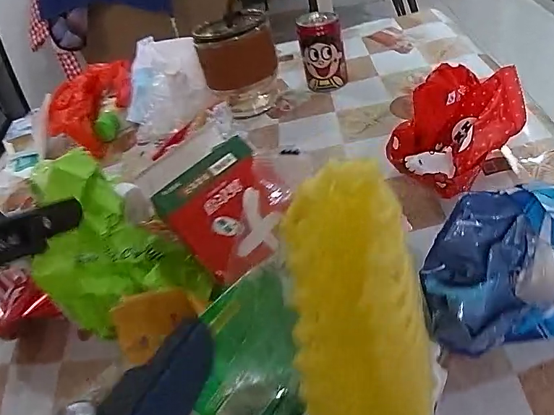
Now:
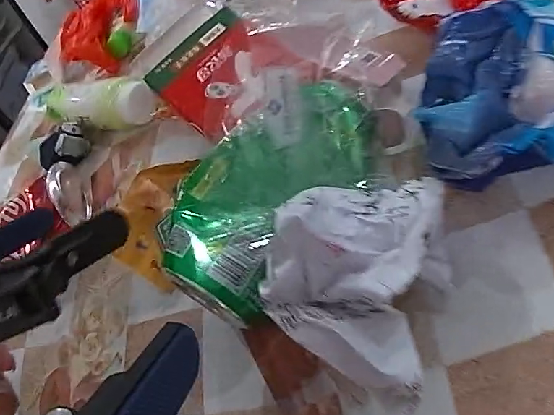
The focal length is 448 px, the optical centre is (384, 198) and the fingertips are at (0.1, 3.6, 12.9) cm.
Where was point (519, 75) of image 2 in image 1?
[527, 260]
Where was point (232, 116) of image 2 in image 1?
[238, 256]
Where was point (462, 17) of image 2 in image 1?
[476, 196]
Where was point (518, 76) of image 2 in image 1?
[525, 261]
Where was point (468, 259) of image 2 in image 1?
out of view
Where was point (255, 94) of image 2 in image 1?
[262, 236]
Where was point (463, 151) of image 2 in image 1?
[475, 332]
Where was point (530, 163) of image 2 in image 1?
[527, 339]
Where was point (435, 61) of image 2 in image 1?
[451, 240]
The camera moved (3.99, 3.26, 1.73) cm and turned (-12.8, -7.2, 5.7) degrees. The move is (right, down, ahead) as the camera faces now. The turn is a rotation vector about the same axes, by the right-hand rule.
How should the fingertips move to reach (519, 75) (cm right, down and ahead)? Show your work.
Same point in image 1: (527, 260)
Lens distortion: small
With the camera's turn undone = (527, 260) rotated by (12.8, 7.2, -5.7) degrees = (592, 142)
Disparity in x = 592 - 519 = 73 px
Pixels from centre = 592 - 384 = 208 px
Depth = (focal length * move right - pixels from centre * move ahead) / disparity = (448 * 3.99 - 208 * 1.73) / 73 = (1787.52 - 359.84) / 73 = 1427.68 / 73 = 19.6 cm
Right of the camera ≈ 6.3 cm
Down from the camera ≈ -5.7 cm
Offset = (right, down, depth) - fingertips = (6.3, -5.7, 19.6) - (0.1, 3.6, 12.9) = (6.2, -9.3, 6.7) cm
Between the fingers? no
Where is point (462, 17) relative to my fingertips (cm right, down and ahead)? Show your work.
Same point in image 1: (476, 196)
Lens distortion: significant, but it mostly cancels in the depth
With the camera's turn undone = (476, 196) rotated by (12.8, 7.2, -5.7) degrees = (534, 79)
Disparity in x = 534 - 462 = 72 px
Pixels from centre = 534 - 384 = 150 px
Depth = (focal length * move right - pixels from centre * move ahead) / disparity = (448 * 3.99 - 150 * 1.73) / 72 = (1787.52 - 259.5) / 72 = 1528.02 / 72 = 21.2 cm
Right of the camera ≈ 4.0 cm
Down from the camera ≈ -9.2 cm
Offset = (right, down, depth) - fingertips = (4.0, -9.2, 21.2) - (0.1, 3.6, 12.9) = (3.9, -12.8, 8.3) cm
Between the fingers? no
